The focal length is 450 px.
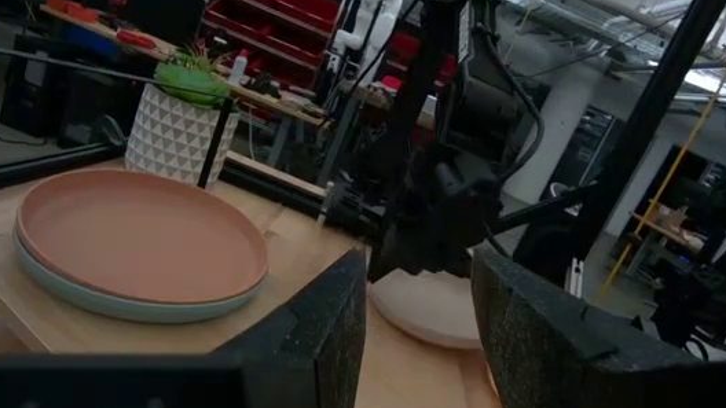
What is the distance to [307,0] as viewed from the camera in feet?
12.070

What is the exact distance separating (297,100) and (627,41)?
12.010 ft

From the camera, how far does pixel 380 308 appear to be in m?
0.540

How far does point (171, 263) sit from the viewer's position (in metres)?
0.387

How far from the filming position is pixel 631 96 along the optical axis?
4699 mm

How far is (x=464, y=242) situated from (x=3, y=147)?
3079mm

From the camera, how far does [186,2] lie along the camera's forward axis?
3622 mm

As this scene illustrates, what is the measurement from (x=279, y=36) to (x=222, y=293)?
367.8 cm

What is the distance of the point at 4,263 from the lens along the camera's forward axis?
0.303 meters

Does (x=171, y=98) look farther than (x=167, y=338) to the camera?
Yes

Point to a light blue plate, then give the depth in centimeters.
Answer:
(107,304), 29.3 centimeters

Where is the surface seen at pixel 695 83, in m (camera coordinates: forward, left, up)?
(4.371, -3.431, 1.251)

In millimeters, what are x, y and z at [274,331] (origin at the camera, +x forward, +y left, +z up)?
(67, 13, -19)

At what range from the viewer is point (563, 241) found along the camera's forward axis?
790mm

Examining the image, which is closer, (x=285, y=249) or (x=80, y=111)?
(x=285, y=249)

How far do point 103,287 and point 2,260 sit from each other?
0.076 meters

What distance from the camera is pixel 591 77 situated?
470.9cm

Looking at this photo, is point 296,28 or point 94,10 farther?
point 296,28
